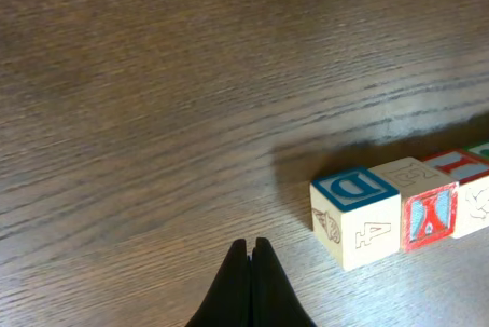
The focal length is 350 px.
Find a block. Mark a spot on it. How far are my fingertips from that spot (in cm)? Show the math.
Where the fingertips would meet: pixel (250, 257), depth ≈ 9.5 cm
Block: pixel (354, 201), depth ≈ 14.9 cm
Forward = object depth − fingertip depth = 14.9 − 9.5 = 5.4 cm
Right of the fingertips ≈ 4.4 cm
Down from the fingertips ≈ -0.5 cm
Distance = √(forward² + right² + down²) = √(5.4² + 4.4² + (-0.5)²) = 7.0 cm
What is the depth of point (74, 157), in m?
0.130
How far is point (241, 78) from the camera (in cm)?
14.2
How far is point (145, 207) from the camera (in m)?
0.146
